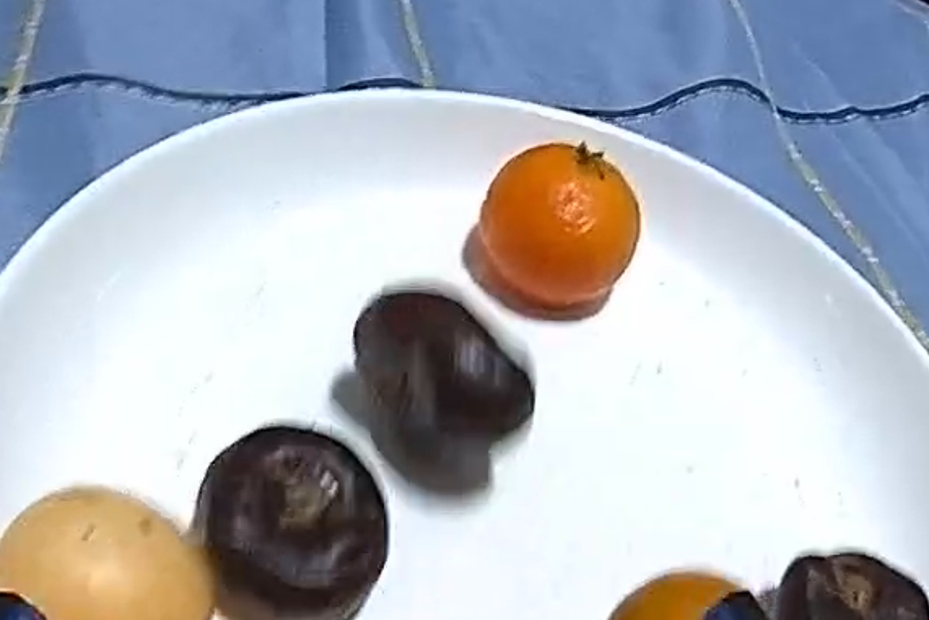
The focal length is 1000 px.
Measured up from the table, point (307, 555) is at three centimetres.
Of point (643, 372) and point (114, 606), point (114, 606) is higher.
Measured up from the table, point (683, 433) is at zero centimetres.
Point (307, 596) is two centimetres above the table.
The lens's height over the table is twenty centimetres.
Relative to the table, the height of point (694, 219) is two centimetres.
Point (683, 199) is two centimetres above the table.
